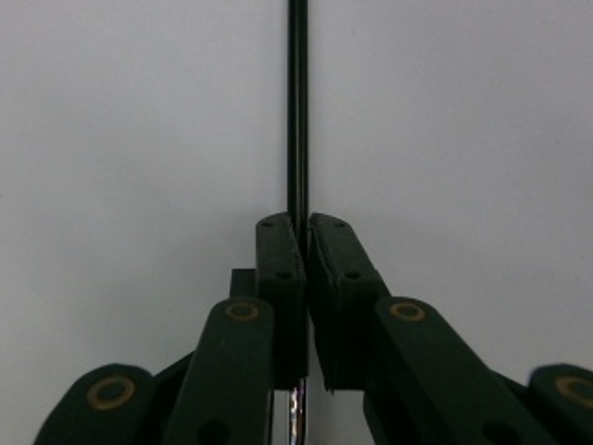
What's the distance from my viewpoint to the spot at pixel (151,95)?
11.5 centimeters
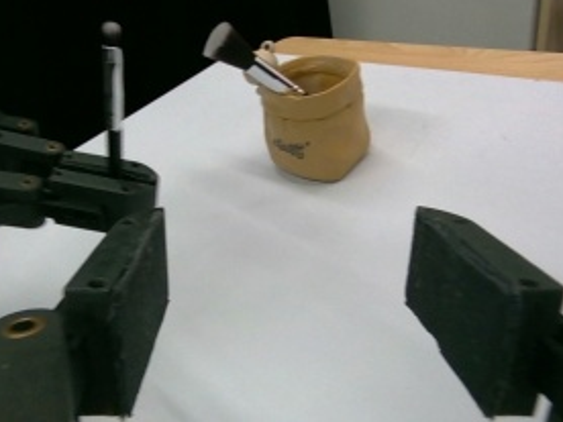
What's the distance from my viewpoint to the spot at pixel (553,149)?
32.4 centimeters
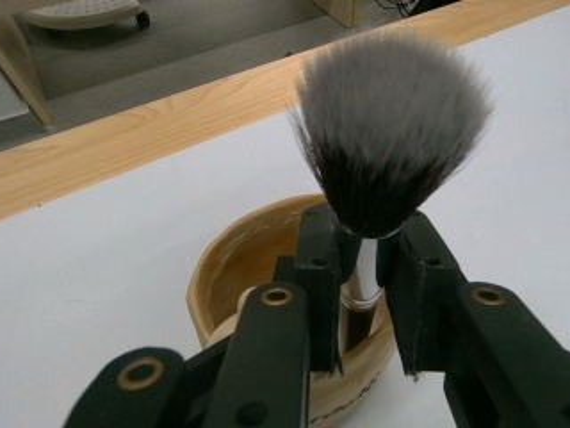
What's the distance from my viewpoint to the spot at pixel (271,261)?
16.0 centimeters
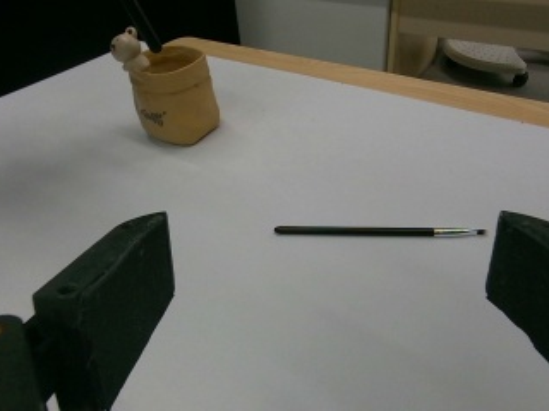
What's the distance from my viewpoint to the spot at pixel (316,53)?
160.0 centimeters
